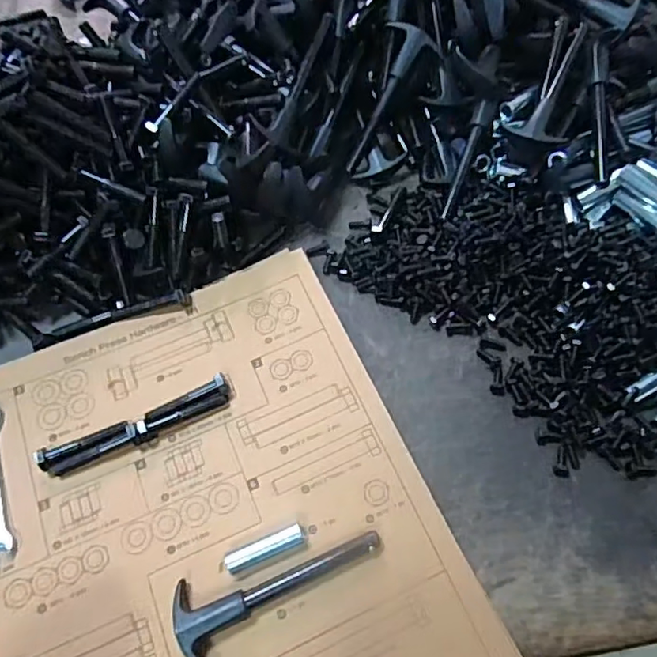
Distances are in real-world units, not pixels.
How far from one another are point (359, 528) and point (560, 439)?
0.157 m

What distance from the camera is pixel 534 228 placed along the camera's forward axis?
44.9 cm

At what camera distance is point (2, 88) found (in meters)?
0.441

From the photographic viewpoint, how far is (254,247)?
504mm

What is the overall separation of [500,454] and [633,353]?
12.2 cm

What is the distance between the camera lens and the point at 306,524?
371 mm

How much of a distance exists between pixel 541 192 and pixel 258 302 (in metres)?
0.247

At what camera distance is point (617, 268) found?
41.2cm

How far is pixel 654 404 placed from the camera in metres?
0.399

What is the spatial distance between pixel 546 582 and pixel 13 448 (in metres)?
0.375

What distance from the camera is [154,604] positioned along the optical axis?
35.6 centimetres

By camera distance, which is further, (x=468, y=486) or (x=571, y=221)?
(x=571, y=221)

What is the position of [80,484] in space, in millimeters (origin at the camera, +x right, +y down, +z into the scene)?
(-168, 107, 399)

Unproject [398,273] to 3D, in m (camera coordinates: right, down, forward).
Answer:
(0.057, -0.043, 0.455)

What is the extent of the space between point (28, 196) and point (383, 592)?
1.256ft

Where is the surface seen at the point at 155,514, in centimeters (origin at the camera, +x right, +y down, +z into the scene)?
(-11.4, 12.4, 38.4)

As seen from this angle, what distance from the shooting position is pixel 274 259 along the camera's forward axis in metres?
0.481

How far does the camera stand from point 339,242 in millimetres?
501

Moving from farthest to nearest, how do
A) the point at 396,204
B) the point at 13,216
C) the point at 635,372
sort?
the point at 396,204, the point at 13,216, the point at 635,372

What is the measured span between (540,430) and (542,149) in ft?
0.765

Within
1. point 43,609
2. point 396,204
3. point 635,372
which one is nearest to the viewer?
point 43,609

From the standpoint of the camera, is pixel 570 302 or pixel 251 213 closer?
pixel 570 302
